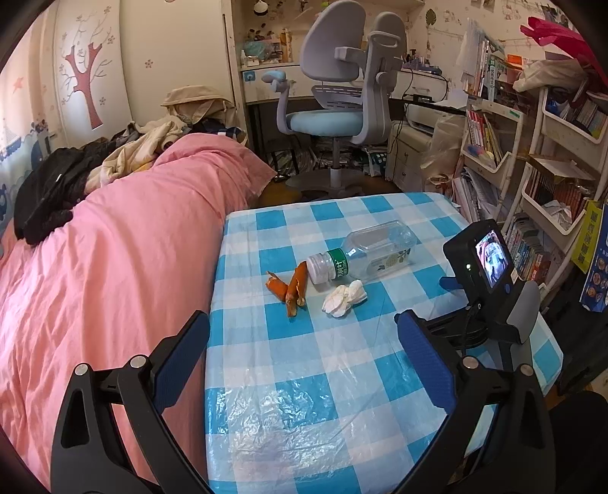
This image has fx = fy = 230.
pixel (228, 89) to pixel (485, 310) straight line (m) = 1.23
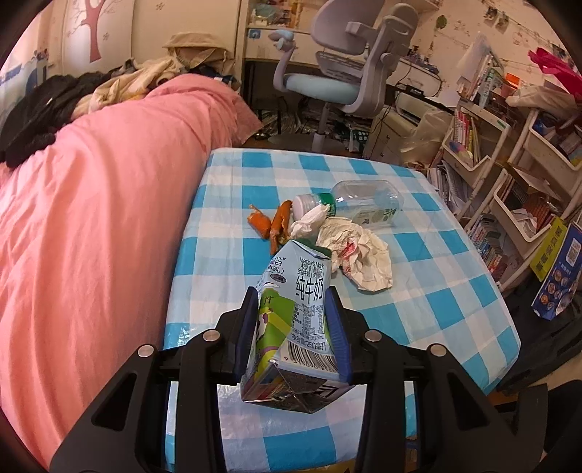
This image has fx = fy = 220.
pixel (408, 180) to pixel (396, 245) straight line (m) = 0.23
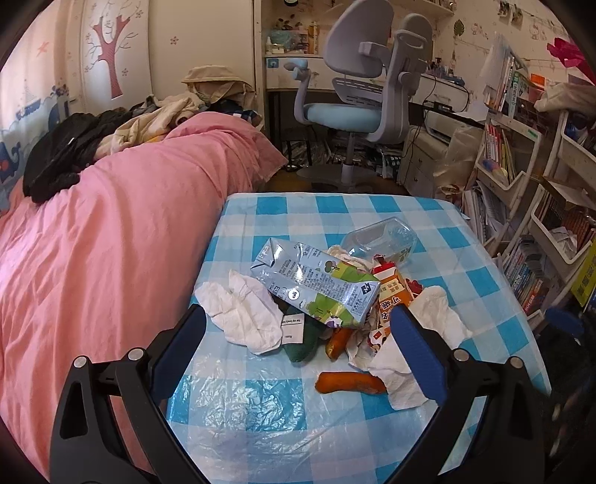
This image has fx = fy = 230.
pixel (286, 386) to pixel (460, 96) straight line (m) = 1.59
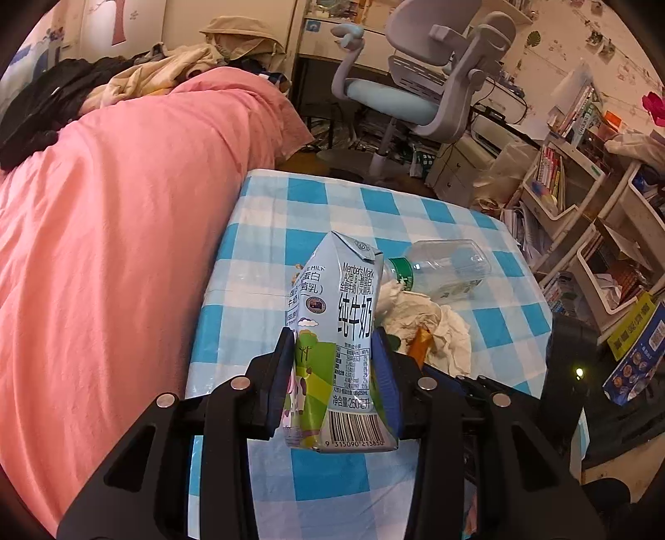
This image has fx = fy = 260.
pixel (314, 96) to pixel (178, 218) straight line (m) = 1.55
